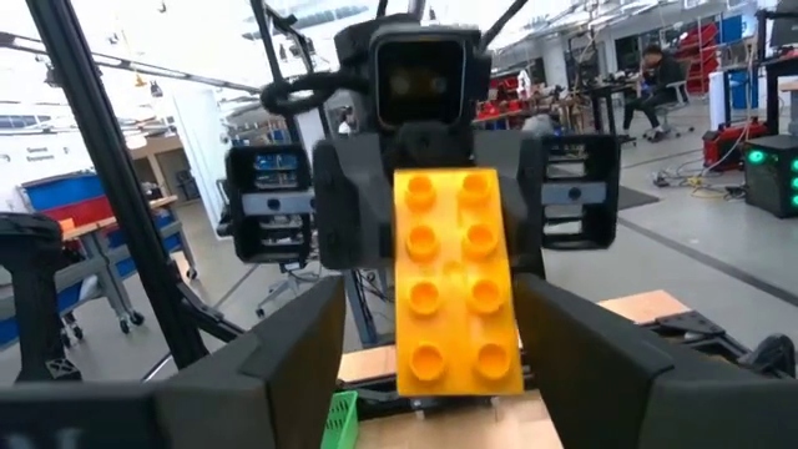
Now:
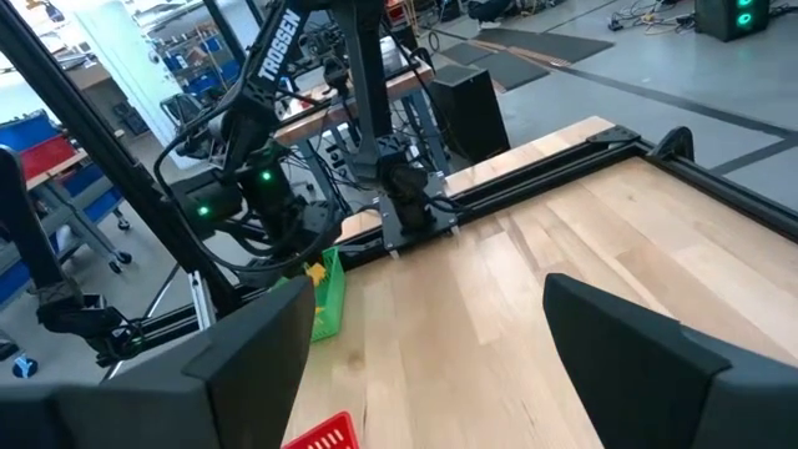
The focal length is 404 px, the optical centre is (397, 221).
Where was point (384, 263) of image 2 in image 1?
[407, 422]
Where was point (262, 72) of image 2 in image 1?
moved
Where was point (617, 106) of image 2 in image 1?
[665, 264]
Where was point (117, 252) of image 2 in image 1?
[132, 312]
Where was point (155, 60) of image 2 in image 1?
[224, 140]
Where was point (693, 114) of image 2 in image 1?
[748, 286]
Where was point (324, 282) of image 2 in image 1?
[336, 429]
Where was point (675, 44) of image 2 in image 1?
[724, 210]
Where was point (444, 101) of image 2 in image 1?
hidden
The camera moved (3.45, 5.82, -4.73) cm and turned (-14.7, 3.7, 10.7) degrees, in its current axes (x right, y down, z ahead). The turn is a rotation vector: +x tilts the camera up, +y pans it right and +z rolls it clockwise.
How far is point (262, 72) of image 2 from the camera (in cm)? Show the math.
Match in image 1: it moved, so can't triangulate
Estimated depth ≈ 46.8 cm
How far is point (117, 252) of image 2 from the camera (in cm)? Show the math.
Match in image 1: (132, 312)
Lens distortion: small
Without the rotation = (132, 312) rotated by (14.7, -3.7, -10.7) degrees = (117, 259)
Shift in y = 259 - 252 = 7 px, too small to triangulate
Estimated depth ≈ 345.0 cm
